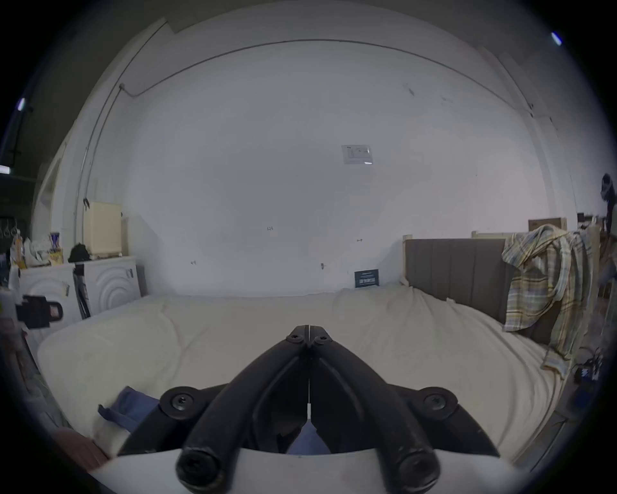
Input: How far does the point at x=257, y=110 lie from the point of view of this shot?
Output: 120 cm
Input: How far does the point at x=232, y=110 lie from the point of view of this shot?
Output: 120 cm
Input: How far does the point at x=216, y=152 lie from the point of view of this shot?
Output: 121 cm
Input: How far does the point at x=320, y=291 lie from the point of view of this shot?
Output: 124 cm
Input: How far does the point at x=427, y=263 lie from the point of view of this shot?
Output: 86 cm
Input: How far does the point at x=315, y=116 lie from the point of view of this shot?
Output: 120 cm
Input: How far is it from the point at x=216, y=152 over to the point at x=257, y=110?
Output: 49 cm
